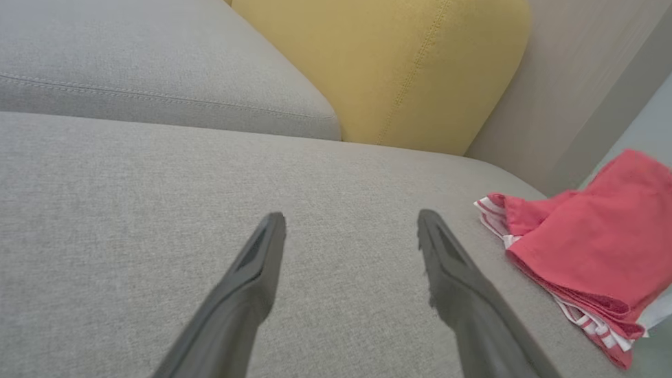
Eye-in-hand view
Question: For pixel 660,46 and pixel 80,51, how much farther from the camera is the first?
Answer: 15.4 cm.

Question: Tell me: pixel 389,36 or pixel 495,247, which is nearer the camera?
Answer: Pixel 495,247.

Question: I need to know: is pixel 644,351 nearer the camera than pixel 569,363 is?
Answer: No.

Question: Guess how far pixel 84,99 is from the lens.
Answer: 41.7 cm.

